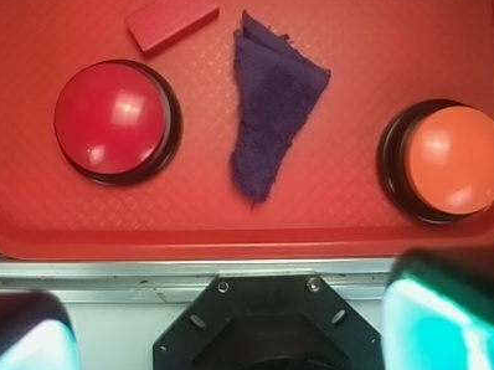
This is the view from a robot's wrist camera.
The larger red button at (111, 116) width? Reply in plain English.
Roughly 7.3 cm.

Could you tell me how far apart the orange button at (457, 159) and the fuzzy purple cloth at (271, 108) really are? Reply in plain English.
It comes to 12.3 cm.

